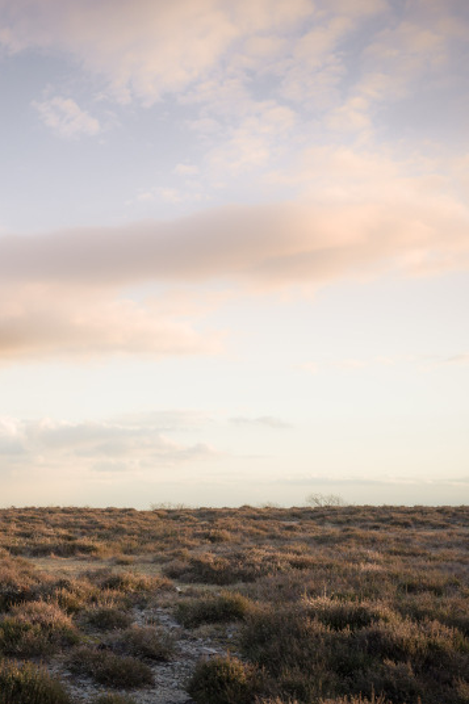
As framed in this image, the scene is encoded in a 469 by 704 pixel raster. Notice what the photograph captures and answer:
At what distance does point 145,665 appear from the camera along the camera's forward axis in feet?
25.7

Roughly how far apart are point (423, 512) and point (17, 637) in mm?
29900

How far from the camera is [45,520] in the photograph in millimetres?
28512

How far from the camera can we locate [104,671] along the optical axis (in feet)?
24.6

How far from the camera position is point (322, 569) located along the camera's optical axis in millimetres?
14469

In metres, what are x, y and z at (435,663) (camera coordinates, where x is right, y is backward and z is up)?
(2.87, -7.61, -4.49)

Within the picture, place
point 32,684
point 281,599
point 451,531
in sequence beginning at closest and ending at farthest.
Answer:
point 32,684 → point 281,599 → point 451,531

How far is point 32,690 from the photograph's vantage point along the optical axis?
642cm

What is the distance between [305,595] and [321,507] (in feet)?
94.6

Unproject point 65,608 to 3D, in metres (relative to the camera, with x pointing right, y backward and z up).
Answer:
(-3.25, -10.52, -5.01)

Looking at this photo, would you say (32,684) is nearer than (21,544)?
Yes

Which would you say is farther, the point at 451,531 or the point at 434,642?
the point at 451,531

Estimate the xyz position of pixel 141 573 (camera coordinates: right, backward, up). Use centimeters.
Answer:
(-247, -1456, -600)

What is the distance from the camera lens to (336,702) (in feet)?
19.5

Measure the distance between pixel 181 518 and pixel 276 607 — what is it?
2126 centimetres

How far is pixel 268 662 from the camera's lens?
25.5ft

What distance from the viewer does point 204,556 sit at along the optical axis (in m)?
16.2

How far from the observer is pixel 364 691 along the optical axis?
6714mm

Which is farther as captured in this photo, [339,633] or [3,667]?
[339,633]

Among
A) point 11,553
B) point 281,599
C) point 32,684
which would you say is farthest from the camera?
point 11,553

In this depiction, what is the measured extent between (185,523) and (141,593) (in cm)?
1595

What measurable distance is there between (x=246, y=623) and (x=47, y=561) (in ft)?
33.5

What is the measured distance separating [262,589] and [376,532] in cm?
1352
